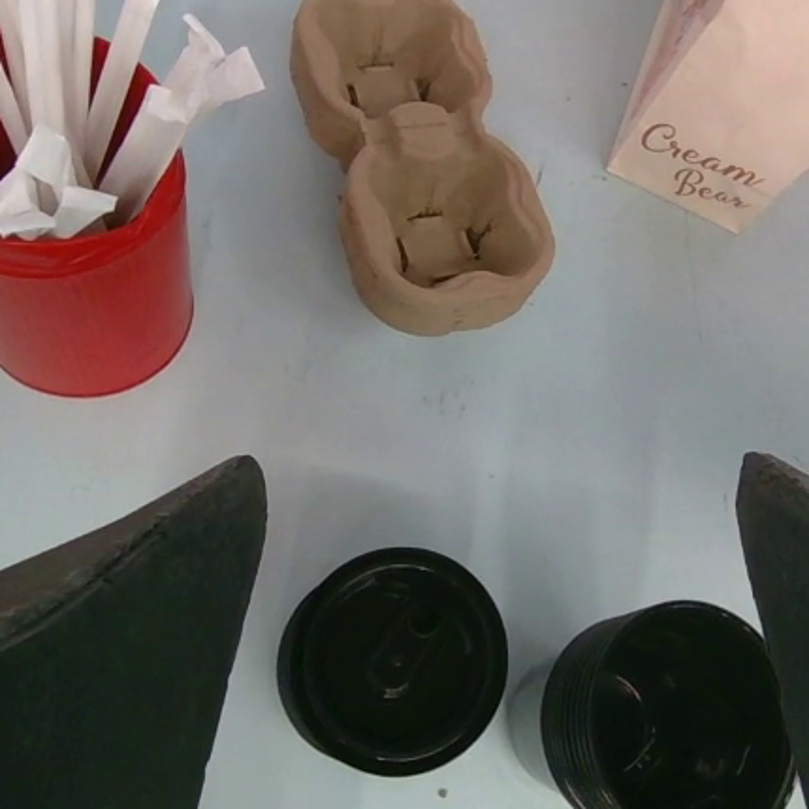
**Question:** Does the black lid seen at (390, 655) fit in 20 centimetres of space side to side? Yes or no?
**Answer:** Yes.

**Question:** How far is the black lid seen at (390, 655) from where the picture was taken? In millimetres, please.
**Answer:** 344

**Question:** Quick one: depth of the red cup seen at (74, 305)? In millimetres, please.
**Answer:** 325

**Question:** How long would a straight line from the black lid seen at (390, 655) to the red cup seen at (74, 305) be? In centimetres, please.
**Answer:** 19.5

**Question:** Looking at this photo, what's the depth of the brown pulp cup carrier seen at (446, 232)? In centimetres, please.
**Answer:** 47.6

